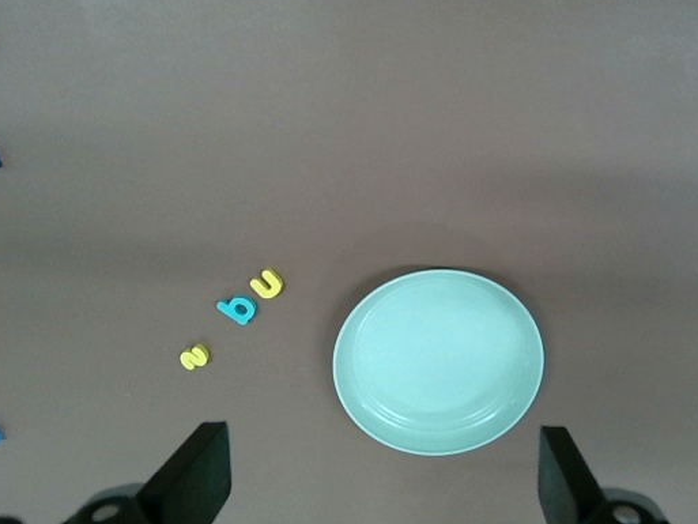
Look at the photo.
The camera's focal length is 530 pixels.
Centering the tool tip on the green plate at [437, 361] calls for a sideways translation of 3 cm right.
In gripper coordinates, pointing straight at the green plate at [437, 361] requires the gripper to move down.
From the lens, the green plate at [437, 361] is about 52 cm away.
